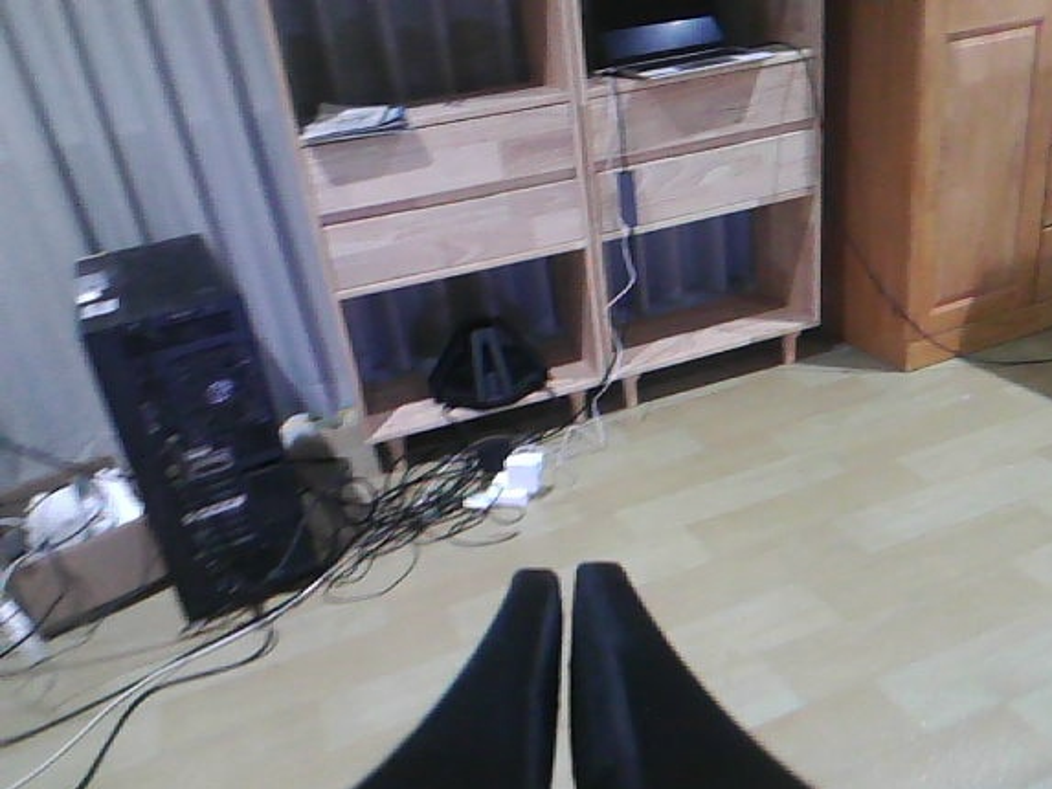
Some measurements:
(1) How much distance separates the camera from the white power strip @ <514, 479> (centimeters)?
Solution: 194.5 cm
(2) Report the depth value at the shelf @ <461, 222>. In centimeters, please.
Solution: 190.0 cm
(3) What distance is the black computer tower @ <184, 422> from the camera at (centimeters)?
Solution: 154.0 cm
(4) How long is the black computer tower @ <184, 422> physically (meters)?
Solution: 0.739 m
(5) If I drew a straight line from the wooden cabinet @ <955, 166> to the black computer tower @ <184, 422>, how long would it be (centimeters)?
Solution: 171.2 cm
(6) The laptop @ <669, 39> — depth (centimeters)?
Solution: 207.7 cm
